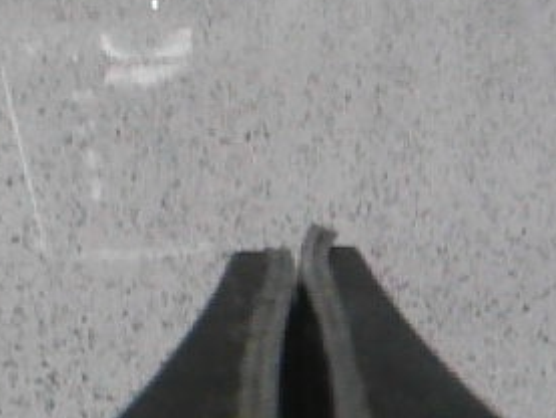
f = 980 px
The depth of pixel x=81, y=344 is 28.9 cm.
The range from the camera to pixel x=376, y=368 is 8.9 cm.
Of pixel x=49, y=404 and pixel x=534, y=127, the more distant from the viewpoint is pixel x=534, y=127.
